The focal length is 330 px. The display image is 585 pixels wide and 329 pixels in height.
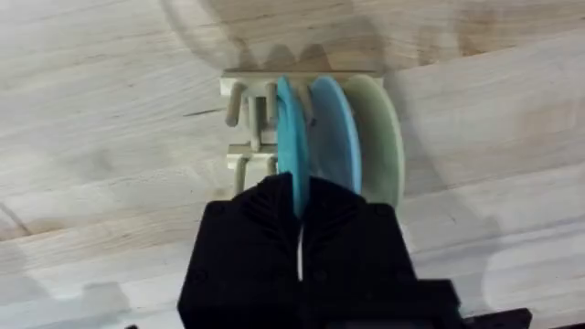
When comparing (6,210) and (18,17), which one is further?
(6,210)

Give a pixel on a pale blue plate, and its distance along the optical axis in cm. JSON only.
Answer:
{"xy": [334, 128], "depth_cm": 21.2}

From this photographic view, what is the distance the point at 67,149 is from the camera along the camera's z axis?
11.37 inches

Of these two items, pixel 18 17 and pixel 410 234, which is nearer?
pixel 18 17

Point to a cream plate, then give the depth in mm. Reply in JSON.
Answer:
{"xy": [384, 137], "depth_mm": 195}

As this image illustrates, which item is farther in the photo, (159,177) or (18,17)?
(159,177)

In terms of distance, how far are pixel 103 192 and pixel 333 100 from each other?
0.782ft

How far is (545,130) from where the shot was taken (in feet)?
1.029

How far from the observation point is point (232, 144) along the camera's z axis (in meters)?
0.297

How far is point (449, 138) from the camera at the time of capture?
12.22 inches

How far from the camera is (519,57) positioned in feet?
0.898

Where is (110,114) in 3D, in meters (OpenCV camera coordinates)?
(-0.153, -0.037, 0.275)

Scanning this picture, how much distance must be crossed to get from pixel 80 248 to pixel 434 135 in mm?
373

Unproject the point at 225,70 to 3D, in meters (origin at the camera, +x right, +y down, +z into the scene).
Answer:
(-0.056, -0.070, 0.262)

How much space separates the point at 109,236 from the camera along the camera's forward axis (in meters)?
0.344

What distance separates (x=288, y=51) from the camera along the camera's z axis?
0.258 metres

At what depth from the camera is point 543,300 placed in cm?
46.2

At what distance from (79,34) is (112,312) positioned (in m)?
0.332

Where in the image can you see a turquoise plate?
[285, 128]

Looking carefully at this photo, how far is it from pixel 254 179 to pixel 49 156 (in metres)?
0.179

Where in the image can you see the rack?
(239, 103)
